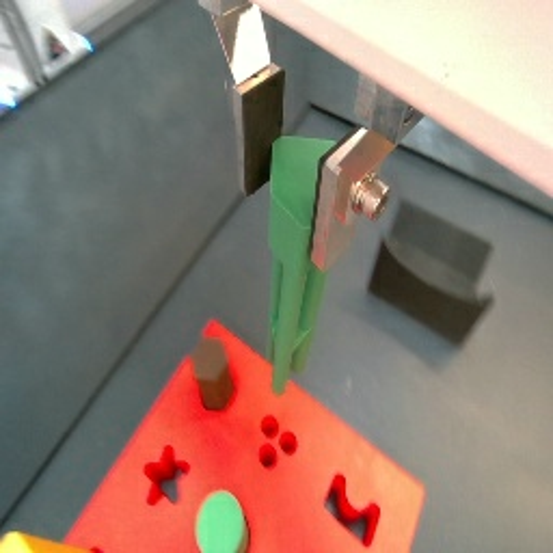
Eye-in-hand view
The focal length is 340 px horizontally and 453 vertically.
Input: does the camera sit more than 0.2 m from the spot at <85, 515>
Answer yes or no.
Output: yes
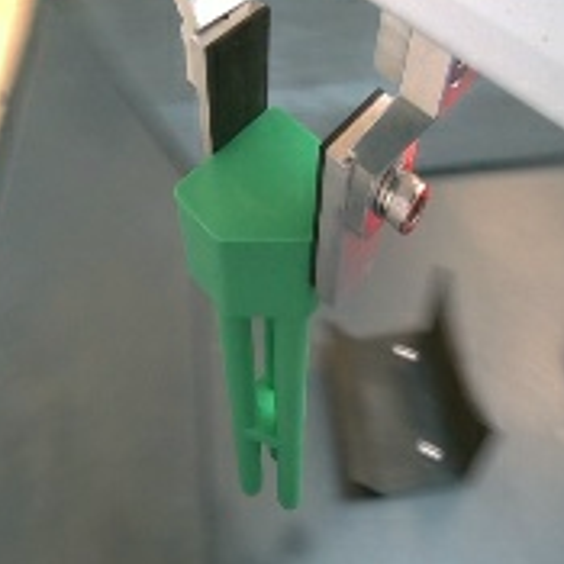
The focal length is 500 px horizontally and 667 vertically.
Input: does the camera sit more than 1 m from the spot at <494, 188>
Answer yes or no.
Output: no
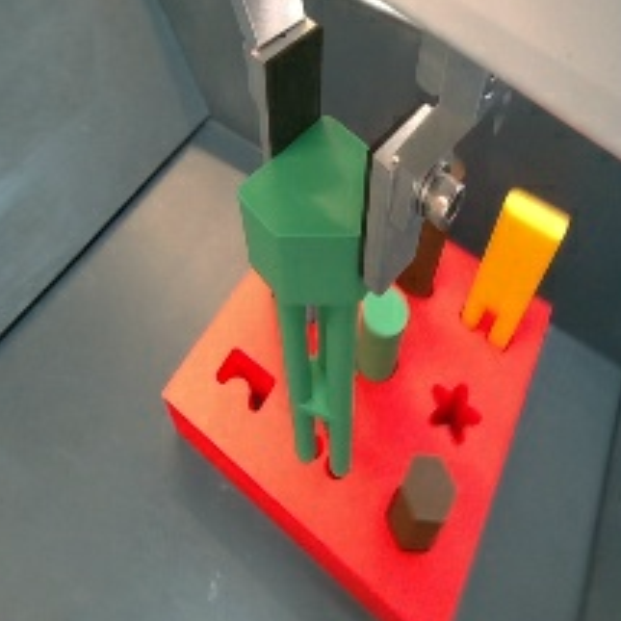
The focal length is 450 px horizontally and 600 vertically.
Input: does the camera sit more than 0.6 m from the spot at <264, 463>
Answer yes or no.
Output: no
